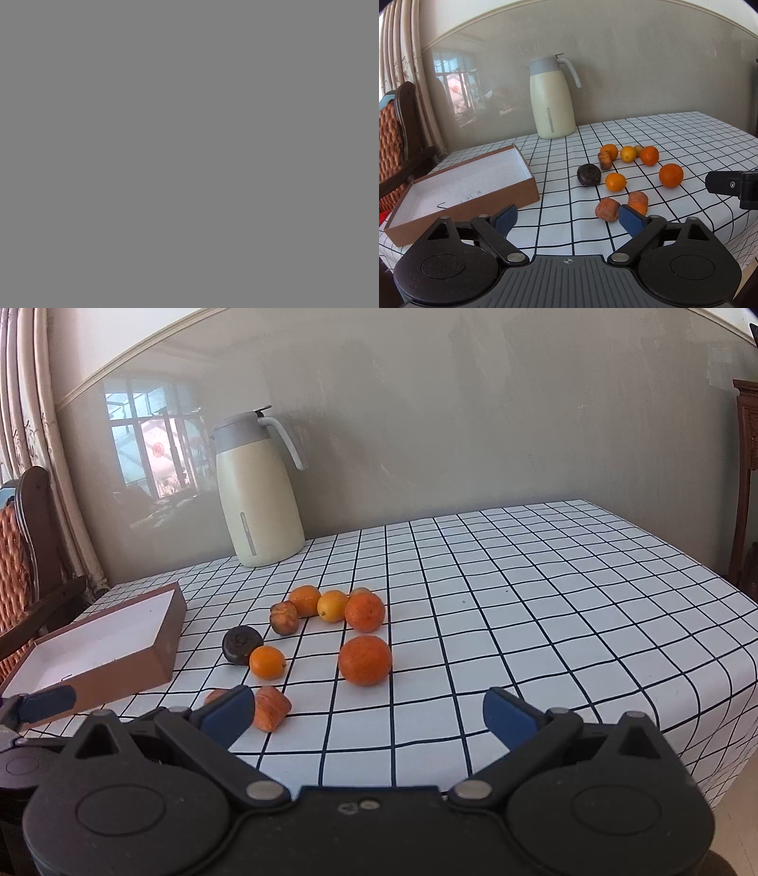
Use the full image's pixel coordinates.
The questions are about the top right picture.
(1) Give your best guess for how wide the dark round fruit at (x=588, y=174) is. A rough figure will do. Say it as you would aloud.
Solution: four centimetres
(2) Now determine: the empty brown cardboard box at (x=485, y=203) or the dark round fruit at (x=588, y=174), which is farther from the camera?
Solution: the dark round fruit
